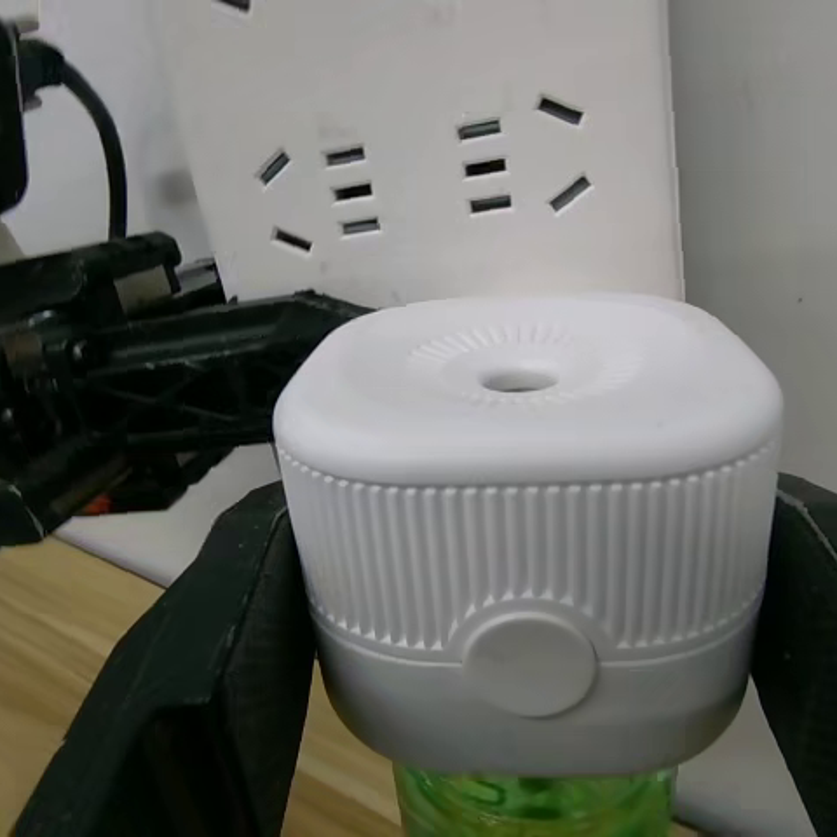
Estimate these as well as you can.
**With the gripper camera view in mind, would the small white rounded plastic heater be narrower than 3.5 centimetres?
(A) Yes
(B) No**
B

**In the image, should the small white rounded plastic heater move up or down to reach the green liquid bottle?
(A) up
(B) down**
B

